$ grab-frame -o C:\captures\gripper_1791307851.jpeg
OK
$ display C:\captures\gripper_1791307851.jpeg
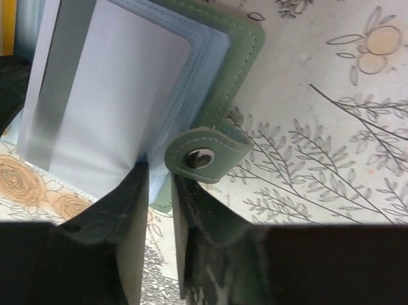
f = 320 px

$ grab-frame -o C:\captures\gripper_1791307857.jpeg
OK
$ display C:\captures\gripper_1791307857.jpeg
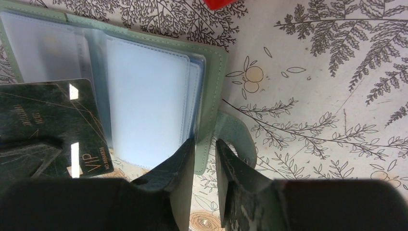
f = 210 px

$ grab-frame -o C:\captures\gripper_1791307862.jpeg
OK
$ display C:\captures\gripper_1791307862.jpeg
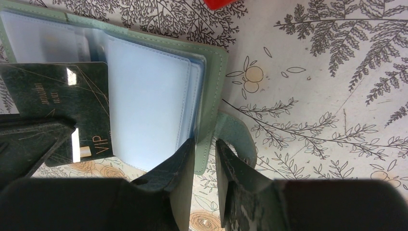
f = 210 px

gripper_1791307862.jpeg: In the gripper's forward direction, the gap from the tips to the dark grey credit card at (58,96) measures 1.3 cm.
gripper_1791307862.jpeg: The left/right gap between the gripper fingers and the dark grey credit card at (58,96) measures 9.3 cm to the left.
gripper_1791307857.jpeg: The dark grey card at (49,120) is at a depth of 13.2 cm.
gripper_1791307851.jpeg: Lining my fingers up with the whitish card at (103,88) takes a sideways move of 2.2 cm to the left.
